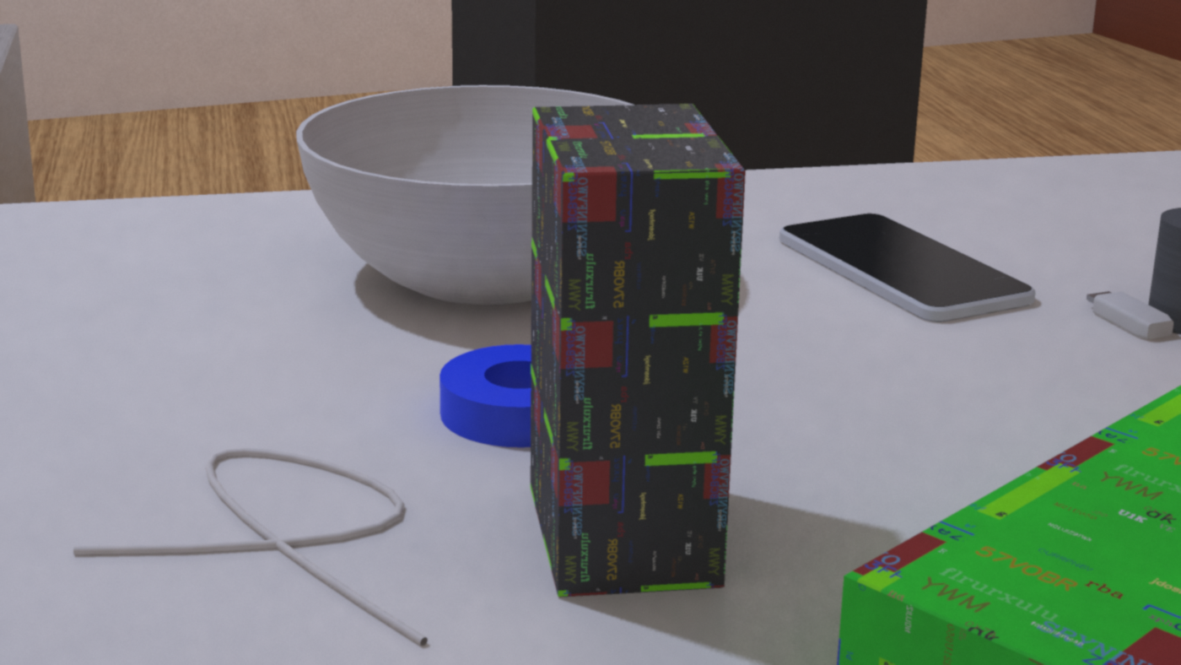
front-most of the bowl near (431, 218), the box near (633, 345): box
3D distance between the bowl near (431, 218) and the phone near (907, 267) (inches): 10.7
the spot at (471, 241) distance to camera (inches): 34.2
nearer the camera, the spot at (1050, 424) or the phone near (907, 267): spot at (1050, 424)
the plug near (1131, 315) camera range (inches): 35.7
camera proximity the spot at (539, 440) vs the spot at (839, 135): spot at (539, 440)
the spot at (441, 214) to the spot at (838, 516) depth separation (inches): 5.6
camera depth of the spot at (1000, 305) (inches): 36.7
